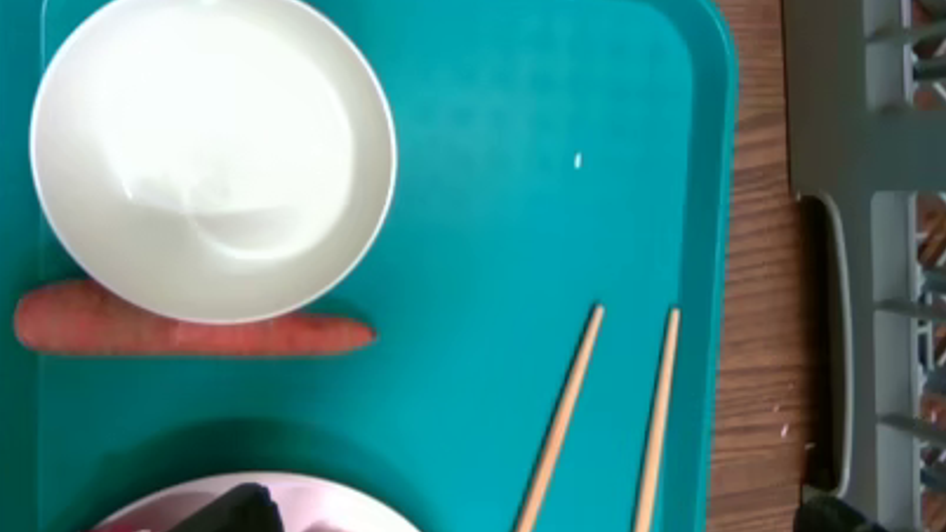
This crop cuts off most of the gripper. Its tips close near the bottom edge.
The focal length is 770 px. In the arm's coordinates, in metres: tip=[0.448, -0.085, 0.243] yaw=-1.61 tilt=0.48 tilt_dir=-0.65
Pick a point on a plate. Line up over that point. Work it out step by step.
Plate: at (318, 502)
Going straight down, the gripper lands at: (374, 293)
Offset right in the image ~ -0.025 m
Offset up in the image ~ -0.084 m
Image right, in the arm's axes = (cos(yaw), sin(yaw)) = (cos(-1.61), sin(-1.61)) = (-0.039, -0.999)
Image up, in the arm's axes = (-sin(yaw), cos(yaw)) = (0.999, -0.039)
Move = offset right * image right + offset up * image up = -0.025 * (-0.039, -0.999) + (-0.084) * (0.999, -0.039) = (-0.083, 0.028) m
Target = tip + move = (0.448, -0.085) + (-0.083, 0.028) = (0.365, -0.057) m
Length of the move = sqrt((-0.083)**2 + 0.028**2) = 0.088 m
Already lined up (within 0.02 m)? 0.088 >= 0.02, so no
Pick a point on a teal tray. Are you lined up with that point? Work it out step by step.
Teal tray: at (549, 52)
Going straight down, the gripper lands at: (374, 293)
Offset right in the image ~ 0.077 m
Offset up in the image ~ 0.105 m
Image right, in the arm's axes = (cos(yaw), sin(yaw)) = (cos(-1.61), sin(-1.61)) = (-0.039, -0.999)
Image up, in the arm's axes = (-sin(yaw), cos(yaw)) = (0.999, -0.039)
Move = offset right * image right + offset up * image up = 0.077 * (-0.039, -0.999) + 0.105 * (0.999, -0.039) = (0.102, -0.081) m
Target = tip + move = (0.448, -0.085) + (0.102, -0.081) = (0.550, -0.166) m
Length of the move = sqrt(0.102**2 + (-0.081)**2) = 0.130 m
Lined up (within 0.02 m)? 0.130 >= 0.02, so no
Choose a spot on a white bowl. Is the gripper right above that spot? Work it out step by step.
White bowl: at (215, 130)
Going straight down, the gripper lands at: (374, 293)
Offset right in the image ~ -0.062 m
Offset up in the image ~ 0.067 m
Image right, in the arm's axes = (cos(yaw), sin(yaw)) = (cos(-1.61), sin(-1.61)) = (-0.039, -0.999)
Image up, in the arm's axes = (-sin(yaw), cos(yaw)) = (0.999, -0.039)
Move = offset right * image right + offset up * image up = -0.062 * (-0.039, -0.999) + 0.067 * (0.999, -0.039) = (0.069, 0.059) m
Target = tip + move = (0.448, -0.085) + (0.069, 0.059) = (0.517, -0.026) m
Length of the move = sqrt(0.069**2 + 0.059**2) = 0.091 m
Lined up (within 0.02 m)? 0.091 >= 0.02, so no
